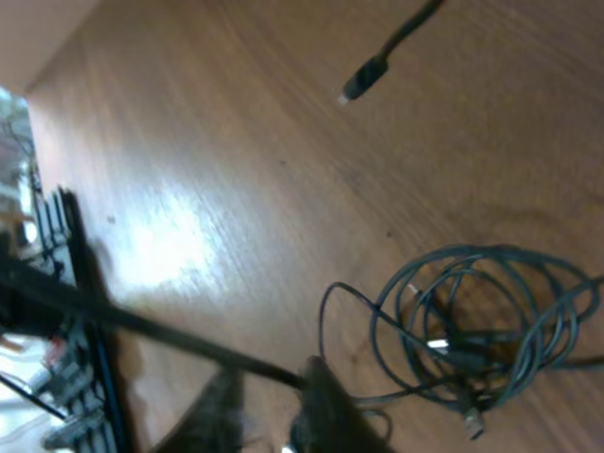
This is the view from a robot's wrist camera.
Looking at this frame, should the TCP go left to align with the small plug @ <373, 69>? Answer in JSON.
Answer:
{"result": false}
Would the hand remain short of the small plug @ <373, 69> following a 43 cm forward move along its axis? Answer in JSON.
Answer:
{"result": false}
